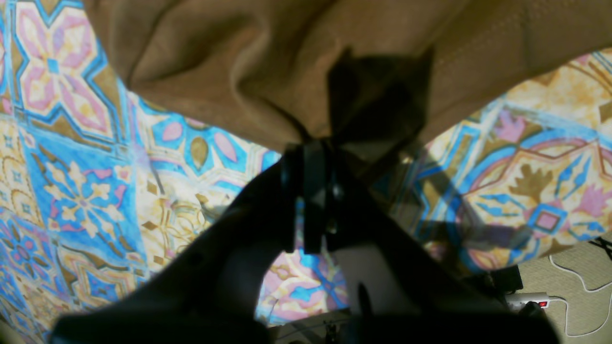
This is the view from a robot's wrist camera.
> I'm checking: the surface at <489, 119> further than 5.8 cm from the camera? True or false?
true
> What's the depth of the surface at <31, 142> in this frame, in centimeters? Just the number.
17.0
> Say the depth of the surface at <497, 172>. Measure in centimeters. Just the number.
12.1
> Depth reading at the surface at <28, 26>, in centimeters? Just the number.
13.4
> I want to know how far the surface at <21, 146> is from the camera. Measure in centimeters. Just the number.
17.4
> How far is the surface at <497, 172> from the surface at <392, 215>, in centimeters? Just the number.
5.3
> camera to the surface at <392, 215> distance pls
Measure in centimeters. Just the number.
14.0
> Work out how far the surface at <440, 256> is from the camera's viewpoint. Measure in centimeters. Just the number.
14.4
